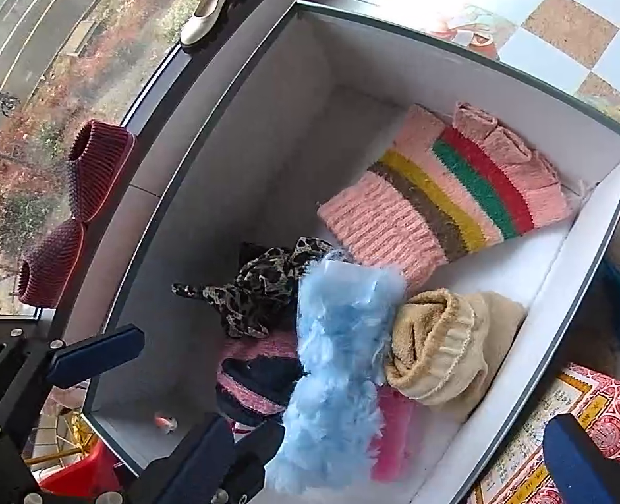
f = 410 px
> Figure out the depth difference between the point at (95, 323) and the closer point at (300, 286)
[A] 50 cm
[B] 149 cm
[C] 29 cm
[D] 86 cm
D
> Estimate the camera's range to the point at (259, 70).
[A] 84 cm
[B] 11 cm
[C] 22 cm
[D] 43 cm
C
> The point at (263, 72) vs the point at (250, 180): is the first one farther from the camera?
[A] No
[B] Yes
A
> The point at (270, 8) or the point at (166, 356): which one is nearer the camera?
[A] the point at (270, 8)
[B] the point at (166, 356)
B
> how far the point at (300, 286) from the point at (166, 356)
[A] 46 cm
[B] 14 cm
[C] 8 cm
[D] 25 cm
B
